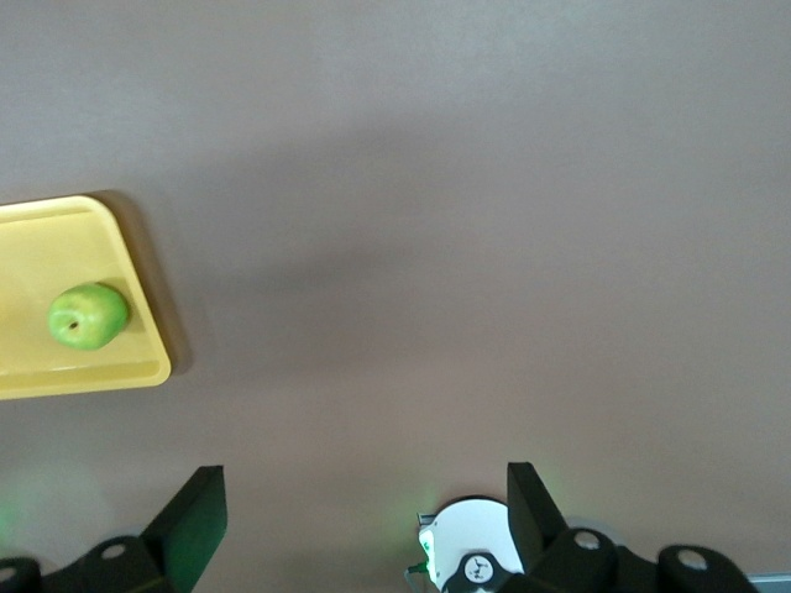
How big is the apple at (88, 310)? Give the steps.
True size ≈ 8.2 cm
Edge pixels: (88, 283), (88, 350)
Size in pixels = 350 − 283 = 67 px
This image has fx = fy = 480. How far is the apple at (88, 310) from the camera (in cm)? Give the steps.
Distance = focal length × true size / size in pixels = 480 × 8.2 / 67 = 58.7 cm
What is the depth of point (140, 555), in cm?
10.2
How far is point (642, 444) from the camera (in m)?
0.680
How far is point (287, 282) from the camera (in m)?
0.604
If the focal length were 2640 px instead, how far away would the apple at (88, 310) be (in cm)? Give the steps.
Distance = focal length × true size / size in pixels = 2640 × 8.2 / 67 = 323.1 cm
